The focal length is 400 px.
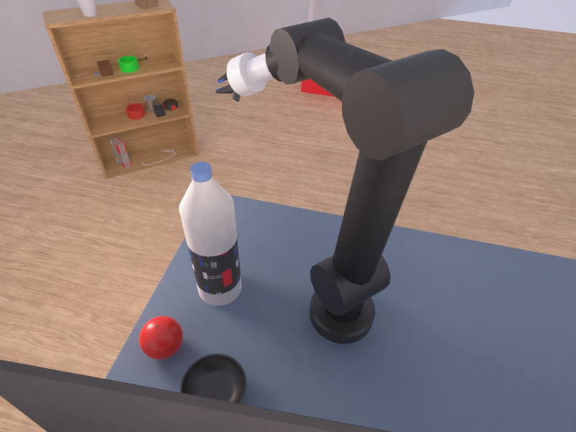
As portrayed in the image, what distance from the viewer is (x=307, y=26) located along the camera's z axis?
0.677 metres

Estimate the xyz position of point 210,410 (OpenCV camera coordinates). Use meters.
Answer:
(-0.052, 0.131, 0.268)

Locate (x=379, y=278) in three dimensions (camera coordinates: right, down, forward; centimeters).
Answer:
(15.2, 10.3, 66.0)

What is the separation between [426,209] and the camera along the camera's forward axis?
226.6 cm

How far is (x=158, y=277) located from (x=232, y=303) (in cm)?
121.7

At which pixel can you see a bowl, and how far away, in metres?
(215,379), 0.682 metres

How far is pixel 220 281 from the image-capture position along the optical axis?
0.730m

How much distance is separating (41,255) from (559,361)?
2.109 metres

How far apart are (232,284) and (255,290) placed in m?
0.069

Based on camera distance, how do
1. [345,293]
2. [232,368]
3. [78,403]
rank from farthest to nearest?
1. [232,368]
2. [345,293]
3. [78,403]

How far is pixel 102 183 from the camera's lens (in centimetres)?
234.3

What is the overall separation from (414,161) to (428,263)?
48.0cm

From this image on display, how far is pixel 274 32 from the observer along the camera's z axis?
0.689 m

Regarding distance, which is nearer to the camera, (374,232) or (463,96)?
(463,96)

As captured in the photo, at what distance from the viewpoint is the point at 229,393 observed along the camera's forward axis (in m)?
0.665

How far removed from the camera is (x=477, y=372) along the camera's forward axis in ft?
2.318

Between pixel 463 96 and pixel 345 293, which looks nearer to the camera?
pixel 463 96

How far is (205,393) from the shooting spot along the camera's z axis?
2.180ft

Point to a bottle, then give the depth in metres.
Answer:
[211, 237], 0.642 metres
